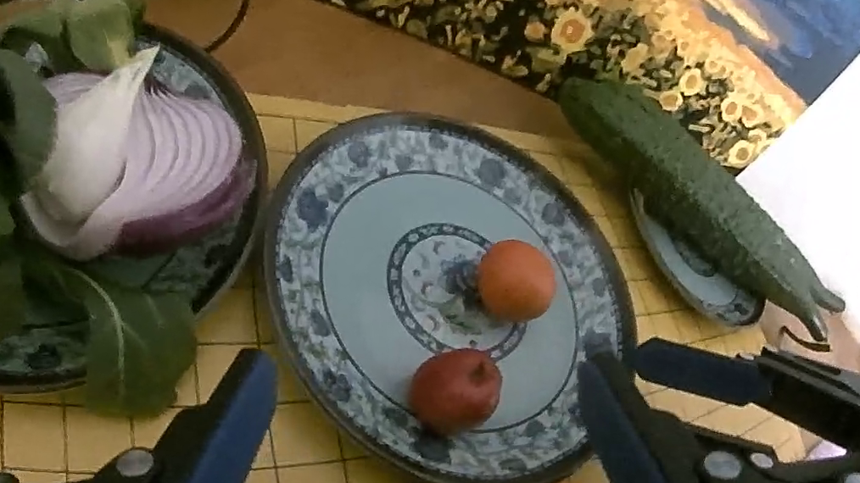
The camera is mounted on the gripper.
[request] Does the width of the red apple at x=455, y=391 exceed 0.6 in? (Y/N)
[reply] Y
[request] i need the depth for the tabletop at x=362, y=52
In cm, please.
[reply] About 30 cm
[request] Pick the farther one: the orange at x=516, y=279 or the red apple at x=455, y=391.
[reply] The orange
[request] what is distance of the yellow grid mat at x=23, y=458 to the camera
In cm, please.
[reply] About 11 cm
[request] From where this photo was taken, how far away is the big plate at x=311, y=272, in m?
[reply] About 0.19 m
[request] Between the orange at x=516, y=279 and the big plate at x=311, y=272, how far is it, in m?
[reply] About 0.08 m
